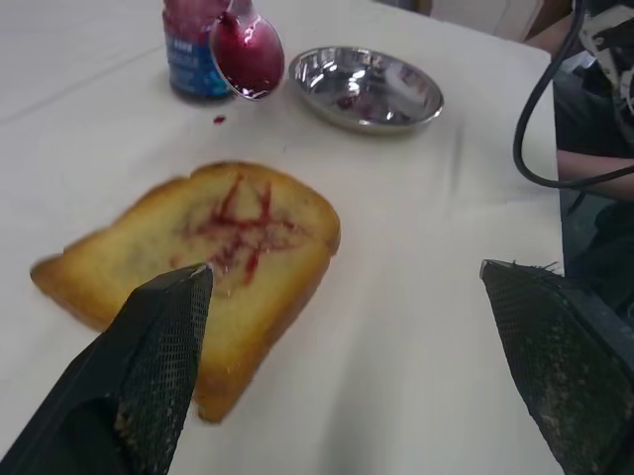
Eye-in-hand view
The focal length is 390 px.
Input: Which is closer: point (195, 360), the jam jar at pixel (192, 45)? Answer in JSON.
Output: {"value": "point (195, 360)"}
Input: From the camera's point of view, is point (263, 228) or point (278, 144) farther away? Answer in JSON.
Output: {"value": "point (278, 144)"}
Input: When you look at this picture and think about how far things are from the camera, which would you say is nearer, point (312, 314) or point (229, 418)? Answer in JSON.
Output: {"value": "point (229, 418)"}
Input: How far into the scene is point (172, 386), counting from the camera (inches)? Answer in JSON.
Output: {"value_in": 2.9}
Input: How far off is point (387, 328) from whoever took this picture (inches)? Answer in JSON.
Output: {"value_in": 8.2}
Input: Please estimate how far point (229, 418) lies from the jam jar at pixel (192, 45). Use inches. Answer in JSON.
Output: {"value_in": 10.5}
